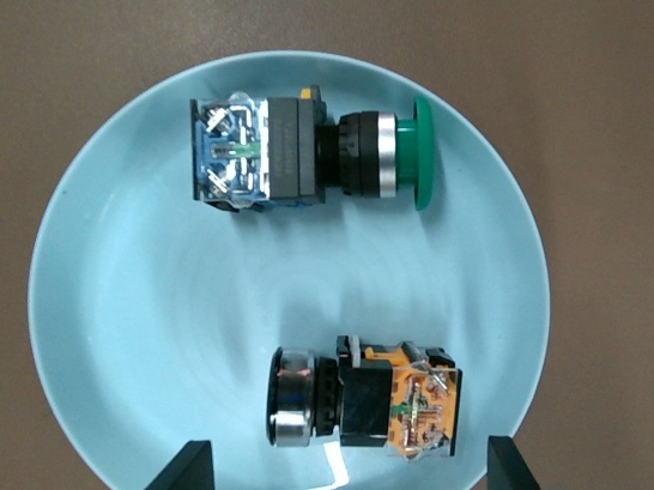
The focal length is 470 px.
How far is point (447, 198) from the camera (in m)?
0.179
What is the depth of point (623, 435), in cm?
19.6
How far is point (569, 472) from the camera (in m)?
0.197
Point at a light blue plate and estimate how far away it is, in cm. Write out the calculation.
Position in the image: (167, 297)
Edges: (29, 302), (547, 302)
Size in the image = 547 - 29 = 518 px
Real size: about 18.4 cm
Distance from the camera = focal length * real size / size in the image = 470 * 18.4 / 518 = 16.7 cm
